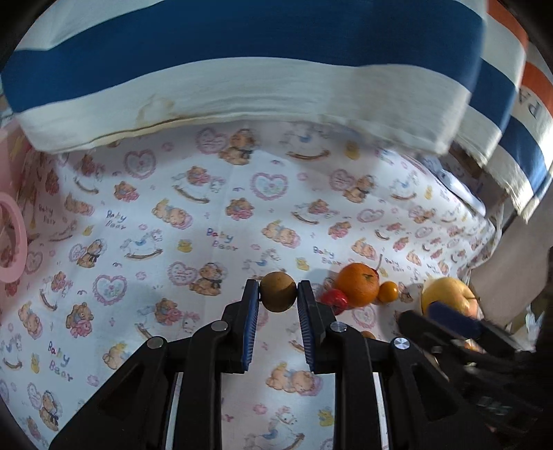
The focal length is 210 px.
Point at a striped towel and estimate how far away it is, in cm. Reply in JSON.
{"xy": [242, 62], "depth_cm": 9.7}
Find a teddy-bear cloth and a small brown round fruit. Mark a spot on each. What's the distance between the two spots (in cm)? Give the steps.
Teddy-bear cloth: at (207, 215), depth ≈ 23.1 cm
Small brown round fruit: at (278, 291), depth ≈ 11.7 cm
Offset across the image ≈ 9.4 cm
Depth offset = 23.1 − 11.7 = 11.4 cm
Distance = √(offset across the image² + depth offset²) = √(9.4² + 11.4²) = 14.8 cm
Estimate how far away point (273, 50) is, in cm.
9.4
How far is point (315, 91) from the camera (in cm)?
11.4
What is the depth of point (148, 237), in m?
0.20
